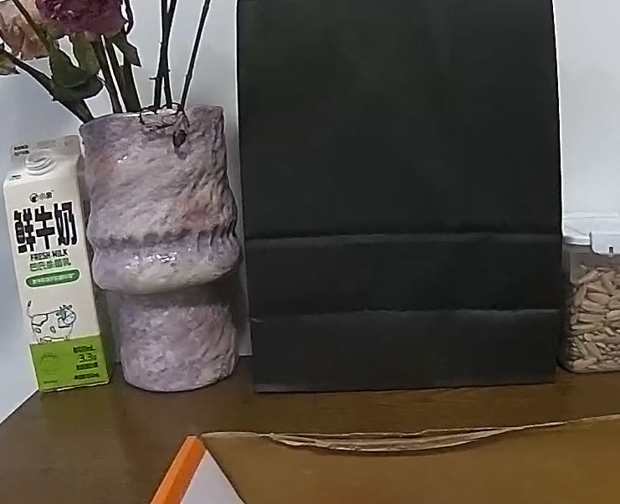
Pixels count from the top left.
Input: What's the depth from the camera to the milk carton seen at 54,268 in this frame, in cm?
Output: 54.4 cm
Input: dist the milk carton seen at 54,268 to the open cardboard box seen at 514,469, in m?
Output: 0.437 m
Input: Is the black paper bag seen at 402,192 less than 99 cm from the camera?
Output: yes
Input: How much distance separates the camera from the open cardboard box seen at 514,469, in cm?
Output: 28.1 cm
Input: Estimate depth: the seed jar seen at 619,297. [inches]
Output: 19.2 in
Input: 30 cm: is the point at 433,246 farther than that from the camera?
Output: yes
